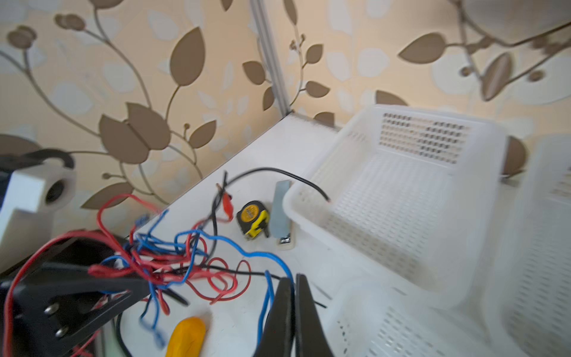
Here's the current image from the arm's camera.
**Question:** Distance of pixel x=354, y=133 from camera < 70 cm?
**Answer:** Yep

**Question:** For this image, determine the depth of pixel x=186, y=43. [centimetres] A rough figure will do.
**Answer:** I'd say 53 cm.

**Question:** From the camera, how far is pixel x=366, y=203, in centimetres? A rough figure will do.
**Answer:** Approximately 43 cm.

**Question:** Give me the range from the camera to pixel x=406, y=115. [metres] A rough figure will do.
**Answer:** Around 0.45 m.

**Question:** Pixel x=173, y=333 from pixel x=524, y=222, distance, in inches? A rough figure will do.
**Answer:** Approximately 20 in.

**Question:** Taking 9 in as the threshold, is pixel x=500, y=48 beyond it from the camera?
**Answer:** Yep

